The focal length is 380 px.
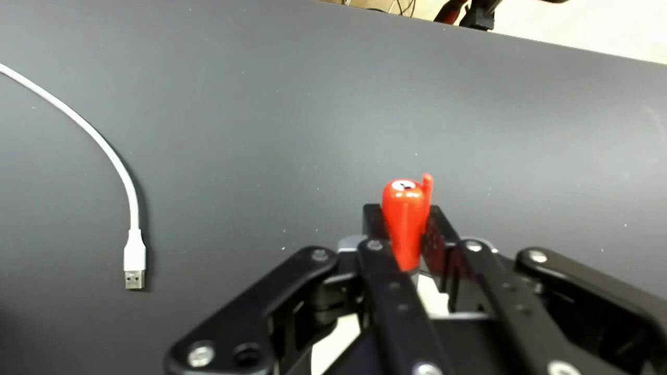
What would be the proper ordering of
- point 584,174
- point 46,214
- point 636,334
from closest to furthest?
point 636,334, point 46,214, point 584,174

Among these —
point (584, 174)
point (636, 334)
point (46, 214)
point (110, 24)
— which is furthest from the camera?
point (584, 174)

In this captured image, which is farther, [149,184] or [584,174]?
[584,174]

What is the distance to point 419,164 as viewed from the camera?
315mm

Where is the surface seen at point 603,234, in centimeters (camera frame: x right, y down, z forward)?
(23.0, 3.9, 32.8)

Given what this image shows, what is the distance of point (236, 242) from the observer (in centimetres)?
28.0

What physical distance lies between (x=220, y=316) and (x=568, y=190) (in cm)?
33.2

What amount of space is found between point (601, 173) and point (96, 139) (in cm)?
41.4

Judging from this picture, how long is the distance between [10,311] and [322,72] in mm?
277

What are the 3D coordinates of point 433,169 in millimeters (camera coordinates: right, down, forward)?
(81, -17, 316)

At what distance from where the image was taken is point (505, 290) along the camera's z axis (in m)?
0.097

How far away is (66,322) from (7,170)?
114 mm

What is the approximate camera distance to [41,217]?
0.263 metres

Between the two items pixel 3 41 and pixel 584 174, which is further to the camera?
pixel 584 174

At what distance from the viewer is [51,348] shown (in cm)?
24.9

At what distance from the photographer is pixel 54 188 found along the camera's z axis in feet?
0.880

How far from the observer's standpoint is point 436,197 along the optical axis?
12.24 inches

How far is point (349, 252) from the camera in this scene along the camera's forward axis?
0.134m

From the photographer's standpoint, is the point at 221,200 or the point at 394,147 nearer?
the point at 221,200

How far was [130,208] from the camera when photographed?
0.273m

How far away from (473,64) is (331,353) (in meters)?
0.275

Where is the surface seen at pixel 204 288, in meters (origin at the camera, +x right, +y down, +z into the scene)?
(-0.092, 0.070, 0.270)
